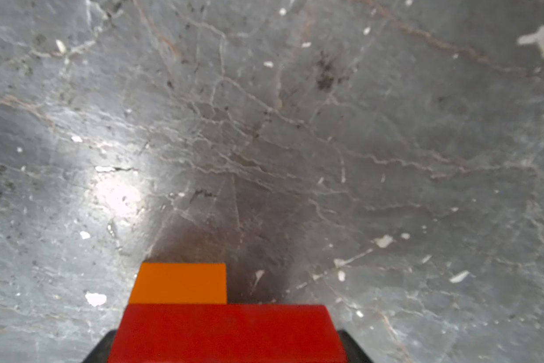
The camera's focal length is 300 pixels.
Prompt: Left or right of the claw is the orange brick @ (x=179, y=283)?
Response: Left

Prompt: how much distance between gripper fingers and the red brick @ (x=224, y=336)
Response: 0.015 m

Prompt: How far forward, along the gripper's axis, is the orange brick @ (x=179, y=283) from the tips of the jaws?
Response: 0.014 m

